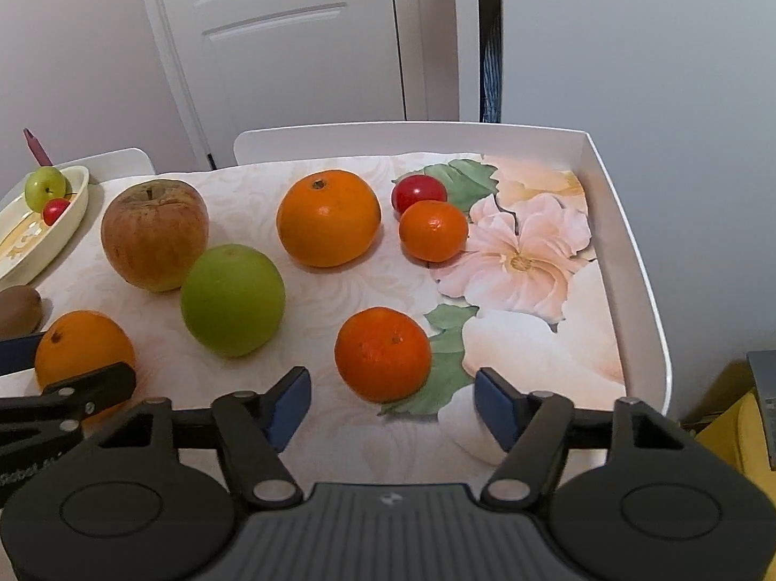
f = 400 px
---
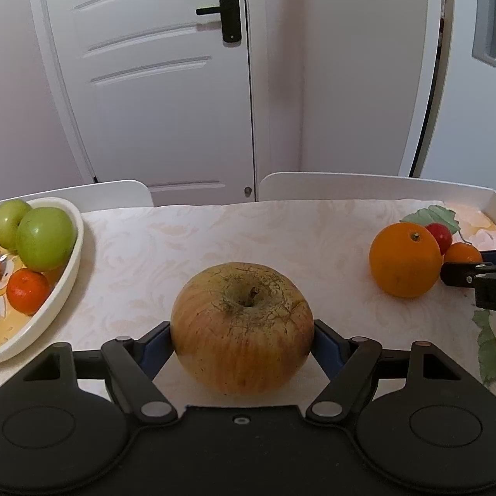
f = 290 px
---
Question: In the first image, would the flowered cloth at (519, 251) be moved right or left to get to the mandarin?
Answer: left

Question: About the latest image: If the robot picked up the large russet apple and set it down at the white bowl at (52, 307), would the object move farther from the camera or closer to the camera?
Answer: farther

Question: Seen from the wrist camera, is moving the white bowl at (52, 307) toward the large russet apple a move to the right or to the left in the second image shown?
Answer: right

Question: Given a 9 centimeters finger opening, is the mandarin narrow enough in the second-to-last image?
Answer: yes

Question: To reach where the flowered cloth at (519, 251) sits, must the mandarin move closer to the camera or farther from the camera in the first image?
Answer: farther

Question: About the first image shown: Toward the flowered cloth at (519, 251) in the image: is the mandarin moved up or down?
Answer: up

